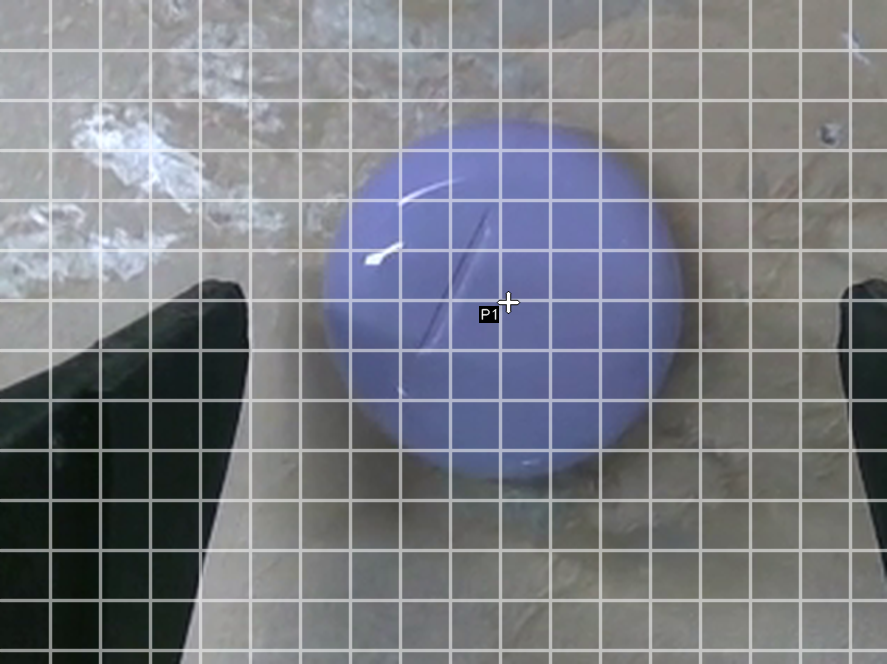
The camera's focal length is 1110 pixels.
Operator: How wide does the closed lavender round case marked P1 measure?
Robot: About 0.048 m across.
